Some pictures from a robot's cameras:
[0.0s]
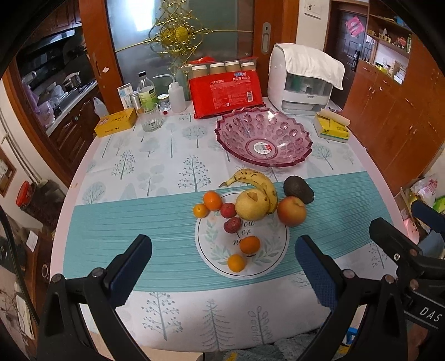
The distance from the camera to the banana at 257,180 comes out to 40 cm.
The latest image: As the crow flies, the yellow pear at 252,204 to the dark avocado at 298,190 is 12 cm.
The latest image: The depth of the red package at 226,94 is 56 cm.
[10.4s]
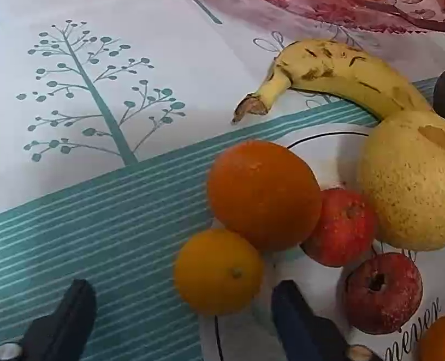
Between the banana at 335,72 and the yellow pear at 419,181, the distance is 9 cm.
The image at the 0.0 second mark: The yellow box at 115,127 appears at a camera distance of 57 cm.
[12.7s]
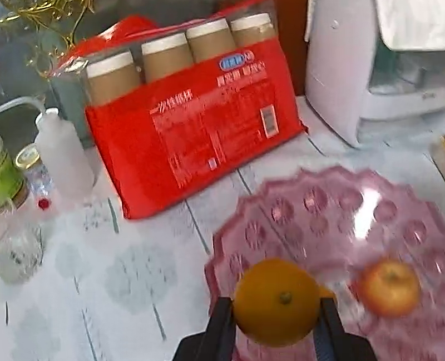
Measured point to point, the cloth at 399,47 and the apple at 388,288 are 27 cm apart.
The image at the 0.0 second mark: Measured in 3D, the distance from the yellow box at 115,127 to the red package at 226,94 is 47 cm.
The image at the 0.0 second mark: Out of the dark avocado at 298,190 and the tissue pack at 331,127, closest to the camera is the dark avocado.
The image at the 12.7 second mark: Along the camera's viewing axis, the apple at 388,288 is 28 cm out.
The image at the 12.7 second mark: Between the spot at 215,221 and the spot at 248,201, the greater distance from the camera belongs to the spot at 215,221.
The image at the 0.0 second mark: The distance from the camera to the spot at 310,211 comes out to 38 cm.
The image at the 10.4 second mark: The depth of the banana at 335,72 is 18 cm.
